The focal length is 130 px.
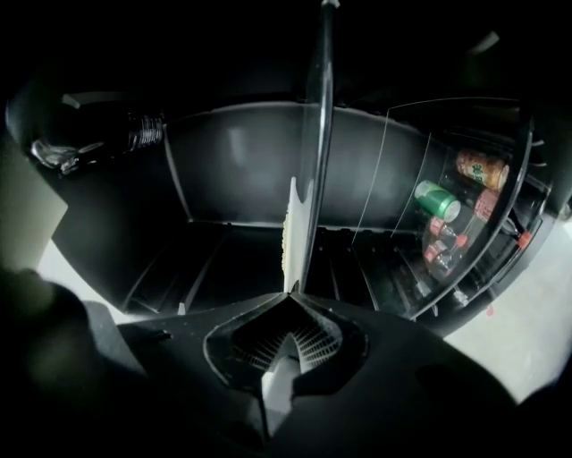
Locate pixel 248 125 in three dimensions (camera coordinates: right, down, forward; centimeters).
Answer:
(-7.9, -20.0, 22.2)

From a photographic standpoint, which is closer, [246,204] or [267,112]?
[267,112]

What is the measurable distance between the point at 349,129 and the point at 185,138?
356 mm

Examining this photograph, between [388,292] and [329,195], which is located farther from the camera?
[329,195]

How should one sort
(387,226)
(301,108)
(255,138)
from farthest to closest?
(387,226), (255,138), (301,108)

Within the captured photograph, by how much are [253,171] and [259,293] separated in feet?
0.810

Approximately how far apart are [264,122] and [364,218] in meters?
0.328

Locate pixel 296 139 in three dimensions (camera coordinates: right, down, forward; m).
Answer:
(0.014, -0.171, 0.236)

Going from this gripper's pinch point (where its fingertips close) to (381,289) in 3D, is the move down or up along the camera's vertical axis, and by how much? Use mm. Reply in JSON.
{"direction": "down", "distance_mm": 66}

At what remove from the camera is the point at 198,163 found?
0.266 metres

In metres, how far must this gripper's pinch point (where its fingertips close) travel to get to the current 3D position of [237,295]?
0.146

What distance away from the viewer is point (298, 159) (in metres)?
0.259

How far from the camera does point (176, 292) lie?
19.6 centimetres

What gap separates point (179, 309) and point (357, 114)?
1.592 feet

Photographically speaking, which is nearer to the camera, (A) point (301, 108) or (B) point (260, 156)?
(A) point (301, 108)

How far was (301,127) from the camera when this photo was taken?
221mm

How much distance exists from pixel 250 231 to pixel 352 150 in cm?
30.1

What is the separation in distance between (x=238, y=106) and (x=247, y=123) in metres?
0.040

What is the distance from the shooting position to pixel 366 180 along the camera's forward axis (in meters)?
0.276

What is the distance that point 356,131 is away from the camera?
218mm

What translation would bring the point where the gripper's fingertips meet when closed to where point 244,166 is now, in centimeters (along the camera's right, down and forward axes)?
(-9.1, -18.6, 16.6)

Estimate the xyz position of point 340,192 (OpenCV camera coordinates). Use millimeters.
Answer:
(121, -82, 299)

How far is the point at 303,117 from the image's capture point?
21.0 centimetres

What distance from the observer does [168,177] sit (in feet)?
0.877

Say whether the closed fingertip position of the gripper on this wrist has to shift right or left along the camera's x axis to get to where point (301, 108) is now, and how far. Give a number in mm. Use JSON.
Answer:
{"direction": "right", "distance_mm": 30}

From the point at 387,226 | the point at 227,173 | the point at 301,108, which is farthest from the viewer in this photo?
the point at 387,226

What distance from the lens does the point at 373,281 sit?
235mm
